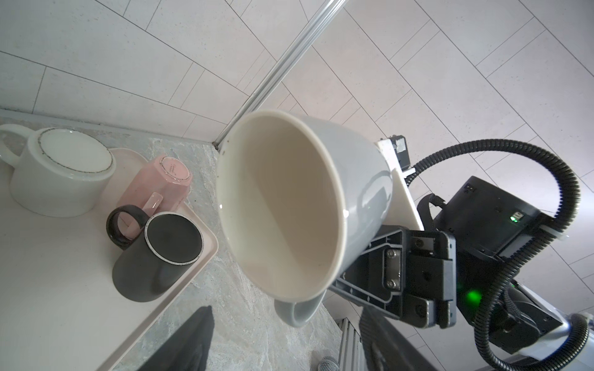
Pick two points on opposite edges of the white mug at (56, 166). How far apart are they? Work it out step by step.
Actual size ≈ 10.7 cm
Edge pixels: (54, 217), (59, 128)
Size in the image = √((59 − 54)² + (217 − 128)²) = 89 px
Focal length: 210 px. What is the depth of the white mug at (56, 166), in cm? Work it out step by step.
Depth = focal length × actual size / size in the image = 210 × 10.7 / 89 = 25.2 cm
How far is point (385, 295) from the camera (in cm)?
16.8
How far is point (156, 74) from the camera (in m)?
0.439
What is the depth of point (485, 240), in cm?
19.7
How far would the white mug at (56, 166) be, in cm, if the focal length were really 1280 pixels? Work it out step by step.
Depth = focal length × actual size / size in the image = 1280 × 10.7 / 89 = 153.9 cm
